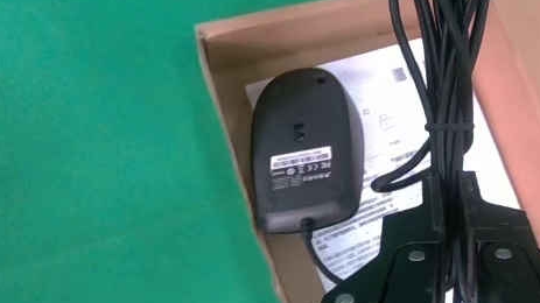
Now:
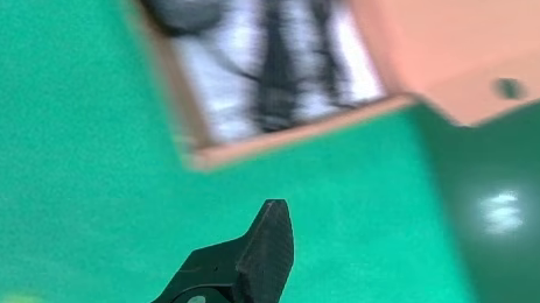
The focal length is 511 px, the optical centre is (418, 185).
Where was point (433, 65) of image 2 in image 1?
out of view
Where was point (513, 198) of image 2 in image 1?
out of view
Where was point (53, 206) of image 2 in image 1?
out of view
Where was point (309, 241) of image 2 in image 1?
out of view
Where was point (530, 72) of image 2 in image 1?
out of view
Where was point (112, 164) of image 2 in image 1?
out of view
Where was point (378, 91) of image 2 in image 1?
out of view
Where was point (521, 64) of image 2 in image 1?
out of view
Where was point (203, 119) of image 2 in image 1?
out of view
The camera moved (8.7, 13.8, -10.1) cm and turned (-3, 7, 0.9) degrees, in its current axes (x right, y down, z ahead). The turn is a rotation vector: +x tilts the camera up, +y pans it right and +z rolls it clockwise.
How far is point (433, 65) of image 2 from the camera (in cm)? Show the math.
In image 1: out of view, so can't triangulate
Estimated depth ~ 42.8 cm
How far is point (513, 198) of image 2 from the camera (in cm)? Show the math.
In image 1: out of view, so can't triangulate
Estimated depth ~ 53.0 cm
